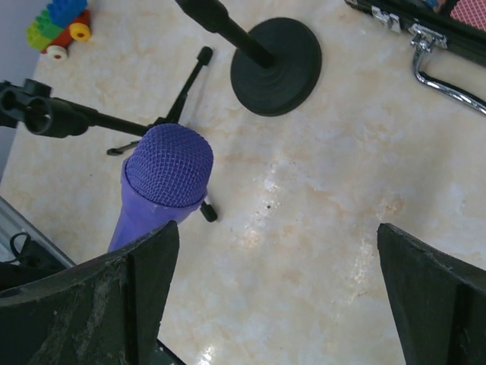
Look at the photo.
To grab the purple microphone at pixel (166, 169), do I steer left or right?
left
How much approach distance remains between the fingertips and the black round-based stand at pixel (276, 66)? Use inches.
approximately 9.7 inches
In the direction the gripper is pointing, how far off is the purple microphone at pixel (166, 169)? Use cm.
approximately 3.6 centimetres
